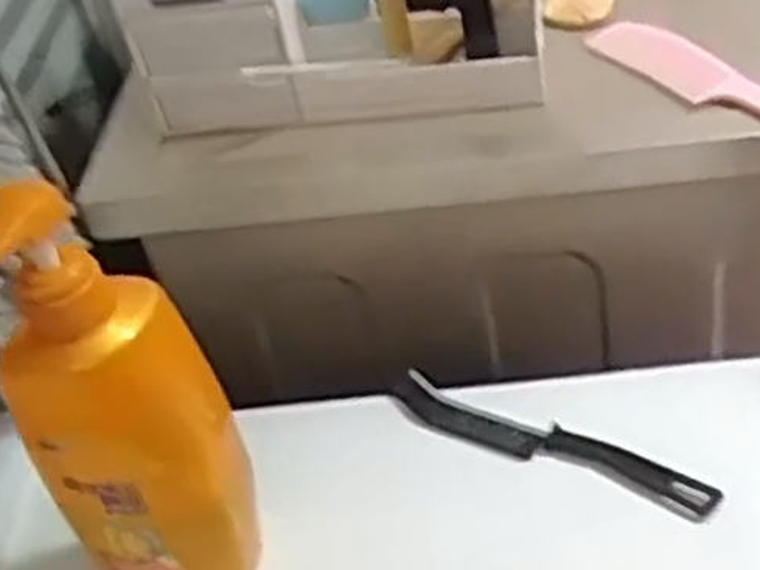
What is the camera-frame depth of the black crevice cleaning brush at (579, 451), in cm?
66.6
